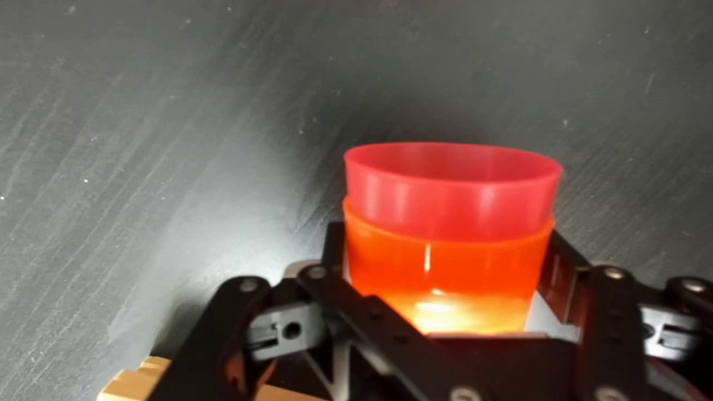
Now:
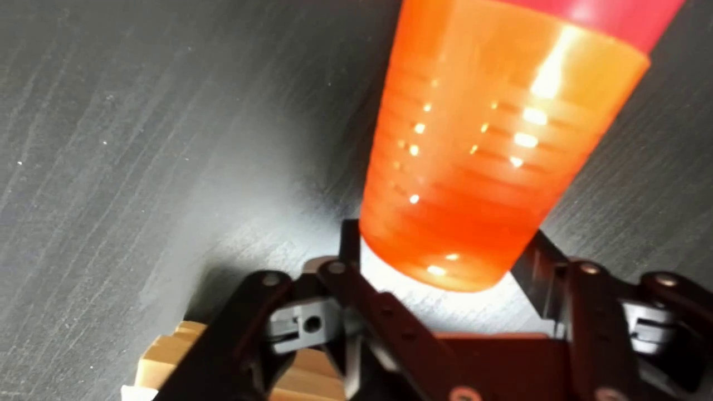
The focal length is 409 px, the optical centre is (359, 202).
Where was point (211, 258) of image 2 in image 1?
[181, 293]
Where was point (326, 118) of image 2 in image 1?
[297, 163]
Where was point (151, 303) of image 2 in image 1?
[119, 338]
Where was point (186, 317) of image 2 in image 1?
[152, 353]
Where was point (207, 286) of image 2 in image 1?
[175, 322]
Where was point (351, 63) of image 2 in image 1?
[321, 114]
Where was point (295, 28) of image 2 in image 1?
[271, 81]
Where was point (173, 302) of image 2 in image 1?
[140, 337]
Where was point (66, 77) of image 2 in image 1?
[54, 118]
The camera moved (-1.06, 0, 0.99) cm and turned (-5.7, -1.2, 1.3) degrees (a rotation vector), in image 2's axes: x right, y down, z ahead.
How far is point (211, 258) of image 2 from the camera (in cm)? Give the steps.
In image 1: (181, 293)
Lens distortion: small
Without the rotation = (181, 293) rotated by (5.7, 1.2, -1.3) degrees = (196, 254)
Parallax in x = 196 - 211 = -15 px
Pixels from centre = 196 - 359 = -163 px
Depth = (focal length * move right - pixels from centre * move ahead) / parallax = (409 * (-1.06) - (-163) * 0.99) / (-15) = (-433.54 - (-161.37)) / (-15) = -272.17 / (-15) = 18.1 cm
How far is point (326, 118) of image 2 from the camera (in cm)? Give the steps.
In image 1: (297, 163)
Lens distortion: small
Without the rotation = (297, 163) rotated by (5.7, 1.2, -1.3) degrees = (304, 123)
Parallax in x = 304 - 326 = -22 px
Pixels from centre = 304 - 359 = -55 px
Depth = (focal length * move right - pixels from centre * move ahead) / parallax = (409 * (-1.06) - (-55) * 0.99) / (-22) = (-433.54 - (-54.45)) / (-22) = -379.09 / (-22) = 17.2 cm
